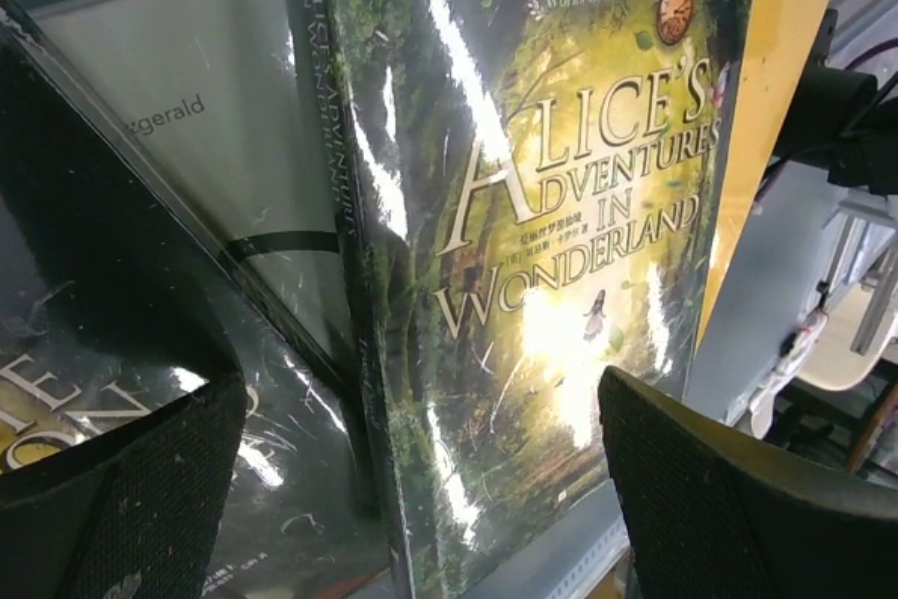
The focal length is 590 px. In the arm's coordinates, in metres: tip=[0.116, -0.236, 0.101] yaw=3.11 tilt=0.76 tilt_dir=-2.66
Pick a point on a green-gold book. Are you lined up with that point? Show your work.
Green-gold book: at (536, 204)
Spot straight below the gripper: (412, 366)
Gap right in the picture ≈ 0.042 m
Gap up in the picture ≈ 0.033 m
Picture right, in the arm's axes = (cos(yaw), sin(yaw)) = (cos(3.11), sin(3.11)) = (-1.000, 0.032)
Picture up, in the arm's axes = (-sin(yaw), cos(yaw)) = (-0.032, -1.000)
Move = gap right * picture right + gap up * picture up = 0.042 * (-1.000, 0.032) + 0.033 * (-0.032, -1.000) = (-0.043, -0.032) m
New position = tip + move = (0.116, -0.236) + (-0.043, -0.032) = (0.073, -0.268) m
Distance to move = sqrt((-0.043)^2 + (-0.032)^2) = 0.054 m
Lined up (within 0.02 m)? 0.054 >= 0.02, so no
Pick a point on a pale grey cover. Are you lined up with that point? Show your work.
Pale grey cover: at (189, 129)
Spot straight below the gripper: (412, 366)
Gap right in the picture ≈ -0.031 m
Gap up in the picture ≈ 0.058 m
Picture right, in the arm's axes = (cos(yaw), sin(yaw)) = (cos(3.11), sin(3.11)) = (-1.000, 0.032)
Picture up, in the arm's axes = (-sin(yaw), cos(yaw)) = (-0.032, -1.000)
Move = gap right * picture right + gap up * picture up = -0.031 * (-1.000, 0.032) + 0.058 * (-0.032, -1.000) = (0.029, -0.059) m
New position = tip + move = (0.116, -0.236) + (0.029, -0.059) = (0.145, -0.295) m
Distance to move = sqrt(0.029^2 + (-0.059)^2) = 0.066 m
Lined up (within 0.02 m)? 0.066 >= 0.02, so no
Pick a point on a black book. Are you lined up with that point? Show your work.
Black book: at (53, 279)
Spot straight below the gripper: (412, 366)
Gap right in the picture ≈ -0.066 m
Gap up in the picture ≈ 0.035 m
Picture right, in the arm's axes = (cos(yaw), sin(yaw)) = (cos(3.11), sin(3.11)) = (-1.000, 0.032)
Picture up, in the arm's axes = (-sin(yaw), cos(yaw)) = (-0.032, -1.000)
Move = gap right * picture right + gap up * picture up = -0.066 * (-1.000, 0.032) + 0.035 * (-0.032, -1.000) = (0.065, -0.037) m
New position = tip + move = (0.116, -0.236) + (0.065, -0.037) = (0.181, -0.273) m
Distance to move = sqrt(0.065^2 + (-0.037)^2) = 0.075 m
Lined up (within 0.02 m)? 0.075 >= 0.02, so no
